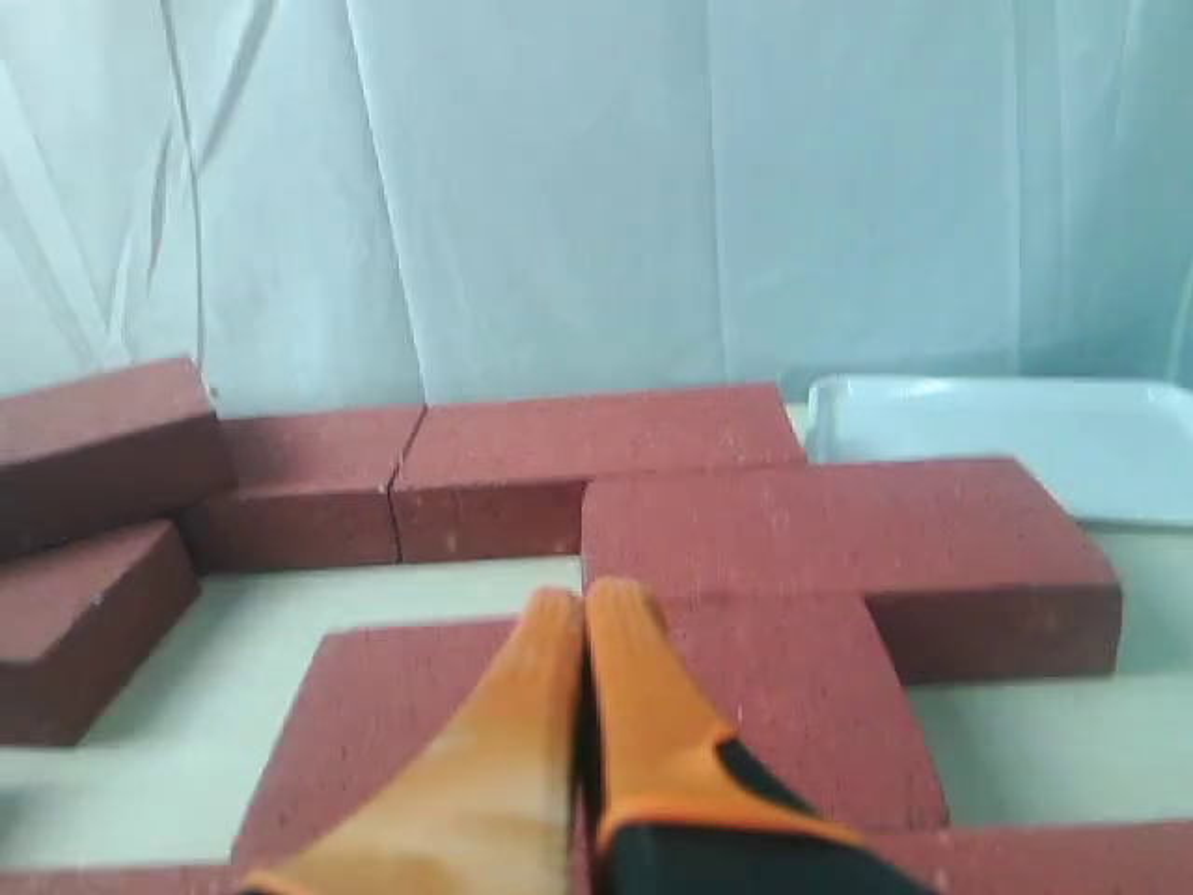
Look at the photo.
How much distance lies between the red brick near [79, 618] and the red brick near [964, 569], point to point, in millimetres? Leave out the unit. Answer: 410
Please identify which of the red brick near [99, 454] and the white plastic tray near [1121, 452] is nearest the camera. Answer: red brick
